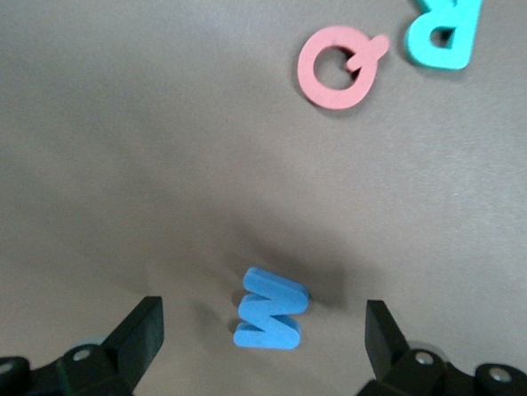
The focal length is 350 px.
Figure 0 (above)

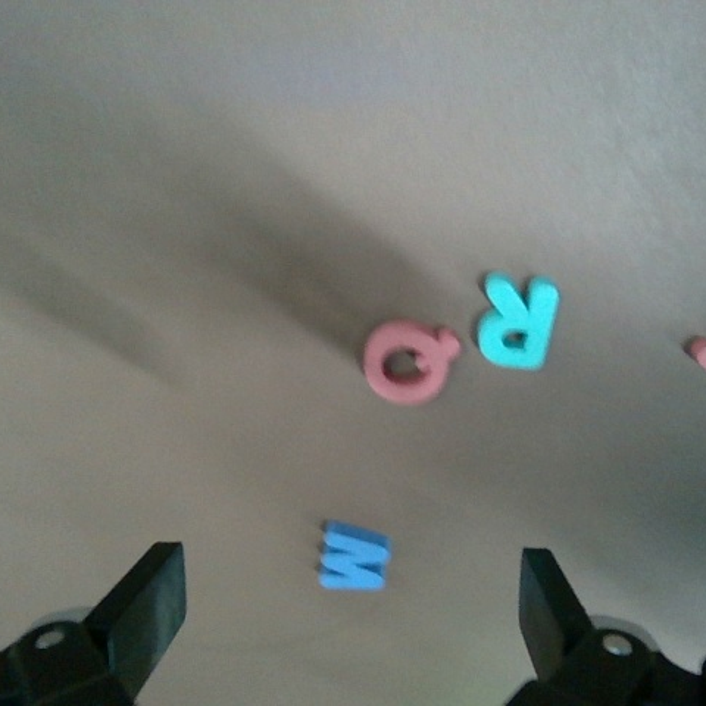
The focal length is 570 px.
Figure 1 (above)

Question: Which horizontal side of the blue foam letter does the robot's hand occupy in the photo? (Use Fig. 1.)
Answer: left

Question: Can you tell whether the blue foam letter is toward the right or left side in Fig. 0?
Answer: right

